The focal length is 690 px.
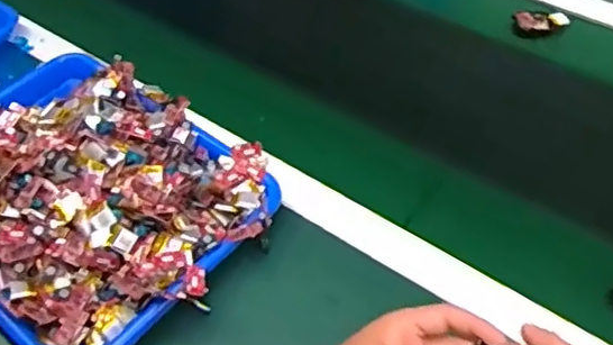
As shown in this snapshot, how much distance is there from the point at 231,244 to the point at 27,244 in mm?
165

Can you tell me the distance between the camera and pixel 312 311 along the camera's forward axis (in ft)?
1.98

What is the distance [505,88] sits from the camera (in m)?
0.81

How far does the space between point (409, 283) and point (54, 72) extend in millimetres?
439

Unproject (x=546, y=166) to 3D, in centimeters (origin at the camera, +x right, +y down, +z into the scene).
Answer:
(28.8, -0.7, 83.1)

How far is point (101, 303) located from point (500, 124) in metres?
0.51

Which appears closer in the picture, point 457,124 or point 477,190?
point 477,190

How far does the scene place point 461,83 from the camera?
0.82 metres

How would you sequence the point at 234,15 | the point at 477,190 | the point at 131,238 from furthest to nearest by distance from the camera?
the point at 234,15 → the point at 477,190 → the point at 131,238

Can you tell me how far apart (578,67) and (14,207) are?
0.62m

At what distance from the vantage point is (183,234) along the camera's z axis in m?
0.58

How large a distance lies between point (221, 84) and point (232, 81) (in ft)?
0.07

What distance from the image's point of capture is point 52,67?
0.74 meters

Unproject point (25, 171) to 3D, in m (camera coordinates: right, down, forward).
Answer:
(-0.238, -0.001, 0.584)

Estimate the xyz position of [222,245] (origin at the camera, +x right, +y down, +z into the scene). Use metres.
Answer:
(-0.070, 0.061, 0.583)

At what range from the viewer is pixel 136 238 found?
570 millimetres

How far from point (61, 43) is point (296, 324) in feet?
1.52

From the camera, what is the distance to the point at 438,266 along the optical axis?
626mm

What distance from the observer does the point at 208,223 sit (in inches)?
23.36

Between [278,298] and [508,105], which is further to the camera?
[508,105]

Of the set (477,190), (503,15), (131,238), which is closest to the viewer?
(131,238)

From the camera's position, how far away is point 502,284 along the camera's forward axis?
62.2 cm

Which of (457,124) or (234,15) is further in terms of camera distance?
(234,15)
